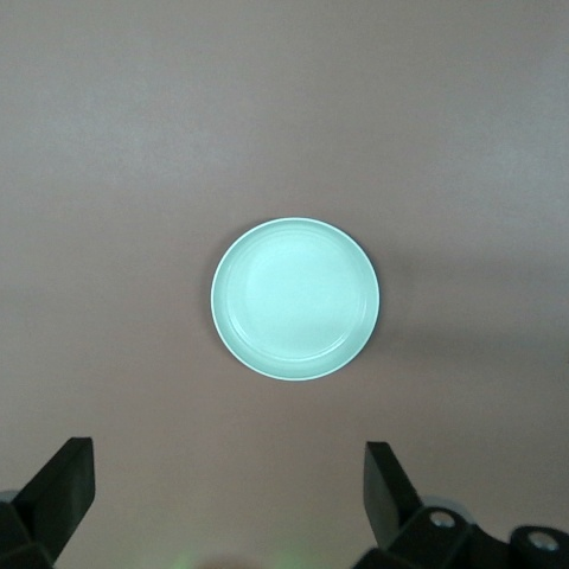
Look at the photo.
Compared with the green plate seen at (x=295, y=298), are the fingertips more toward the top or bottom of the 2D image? Bottom
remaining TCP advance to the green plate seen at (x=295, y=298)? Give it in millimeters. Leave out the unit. 404
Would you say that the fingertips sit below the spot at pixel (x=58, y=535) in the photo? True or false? False
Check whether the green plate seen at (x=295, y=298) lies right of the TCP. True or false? True
